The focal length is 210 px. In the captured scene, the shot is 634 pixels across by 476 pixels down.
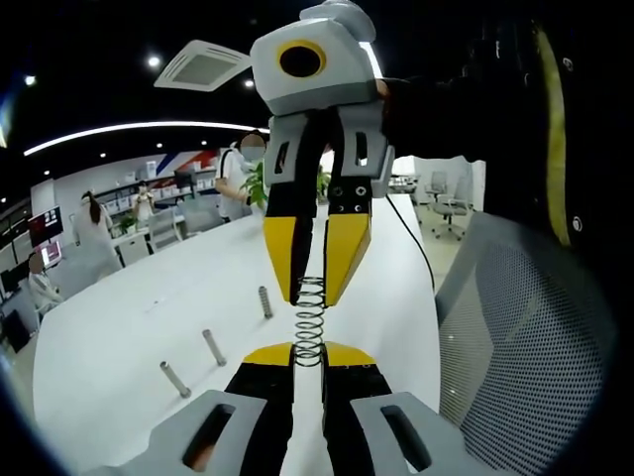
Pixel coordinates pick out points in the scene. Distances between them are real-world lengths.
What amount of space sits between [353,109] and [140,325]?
0.515m

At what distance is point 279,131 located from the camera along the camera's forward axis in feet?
0.434

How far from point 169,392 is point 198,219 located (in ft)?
8.139

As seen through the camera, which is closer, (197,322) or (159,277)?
(197,322)

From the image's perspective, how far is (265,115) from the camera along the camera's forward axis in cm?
458.8

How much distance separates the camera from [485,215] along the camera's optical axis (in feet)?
0.749

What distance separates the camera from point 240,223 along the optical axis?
132.7cm

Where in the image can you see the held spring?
[309,322]

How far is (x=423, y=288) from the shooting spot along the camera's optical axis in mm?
354

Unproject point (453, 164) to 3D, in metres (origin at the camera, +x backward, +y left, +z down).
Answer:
(-3.733, -3.253, -1.895)

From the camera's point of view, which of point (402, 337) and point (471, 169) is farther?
point (471, 169)

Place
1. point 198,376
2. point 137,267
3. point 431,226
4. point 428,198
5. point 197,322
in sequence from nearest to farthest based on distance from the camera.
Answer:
point 198,376, point 197,322, point 137,267, point 431,226, point 428,198

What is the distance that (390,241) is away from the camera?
24.66 inches

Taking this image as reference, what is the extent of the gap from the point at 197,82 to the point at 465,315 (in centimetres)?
308.8

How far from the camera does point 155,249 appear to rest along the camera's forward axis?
2.342 meters

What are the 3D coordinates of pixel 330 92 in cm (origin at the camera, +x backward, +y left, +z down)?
(-10.6, -1.2, -9.7)

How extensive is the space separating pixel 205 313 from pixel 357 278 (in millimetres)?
323

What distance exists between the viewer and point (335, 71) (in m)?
0.090
